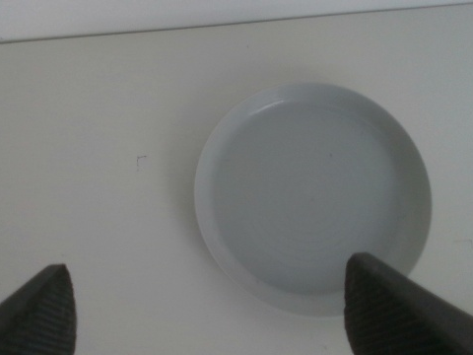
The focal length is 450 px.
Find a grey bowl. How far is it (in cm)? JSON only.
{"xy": [314, 195], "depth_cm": 37.6}
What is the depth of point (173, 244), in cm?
36.2
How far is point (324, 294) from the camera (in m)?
0.35
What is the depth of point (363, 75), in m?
0.41
